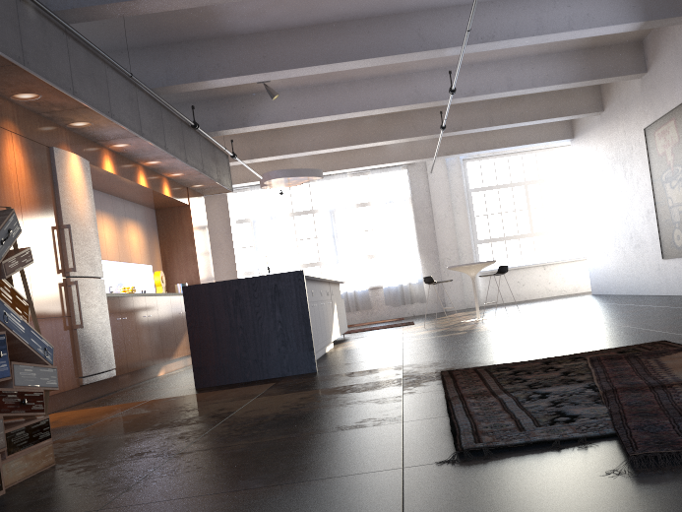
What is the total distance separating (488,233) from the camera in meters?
22.0

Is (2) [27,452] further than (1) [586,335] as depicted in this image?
No

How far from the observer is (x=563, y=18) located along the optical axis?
410 inches

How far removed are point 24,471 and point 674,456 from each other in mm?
2984

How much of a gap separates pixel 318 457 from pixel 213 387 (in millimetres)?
4612

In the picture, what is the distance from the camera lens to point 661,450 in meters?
2.61

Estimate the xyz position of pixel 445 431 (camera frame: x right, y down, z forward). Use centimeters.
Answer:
(45, 76, 375)

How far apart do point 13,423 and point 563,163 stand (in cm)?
1924

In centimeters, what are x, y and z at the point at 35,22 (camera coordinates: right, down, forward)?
(-244, -188, 725)

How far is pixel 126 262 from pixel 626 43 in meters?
8.12

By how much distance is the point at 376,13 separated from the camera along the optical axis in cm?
1047

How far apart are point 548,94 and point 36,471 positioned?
44.7 ft

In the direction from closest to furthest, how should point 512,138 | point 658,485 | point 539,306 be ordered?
point 658,485 → point 539,306 → point 512,138

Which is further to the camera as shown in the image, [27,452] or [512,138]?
[512,138]

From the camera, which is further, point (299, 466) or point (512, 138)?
point (512, 138)

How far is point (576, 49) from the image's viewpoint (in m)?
13.3

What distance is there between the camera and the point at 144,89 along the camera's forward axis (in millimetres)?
10239

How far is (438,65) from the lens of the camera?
13239 mm

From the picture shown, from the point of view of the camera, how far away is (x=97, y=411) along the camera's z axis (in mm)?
7307

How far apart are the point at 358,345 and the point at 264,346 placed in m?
3.75

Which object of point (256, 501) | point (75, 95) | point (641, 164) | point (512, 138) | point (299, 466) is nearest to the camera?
point (256, 501)

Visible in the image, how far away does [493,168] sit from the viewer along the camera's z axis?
22.0m

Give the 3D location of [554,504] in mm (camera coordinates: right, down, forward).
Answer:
(579, 674, 2314)
